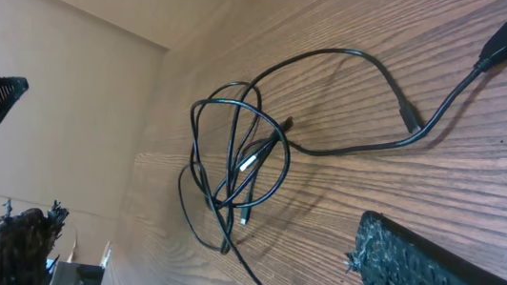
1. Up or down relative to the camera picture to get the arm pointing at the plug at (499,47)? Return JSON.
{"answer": "up"}
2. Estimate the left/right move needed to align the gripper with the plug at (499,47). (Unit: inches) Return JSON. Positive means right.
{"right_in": 7.8}
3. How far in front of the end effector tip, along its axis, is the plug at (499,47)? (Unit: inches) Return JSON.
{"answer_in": 5.4}
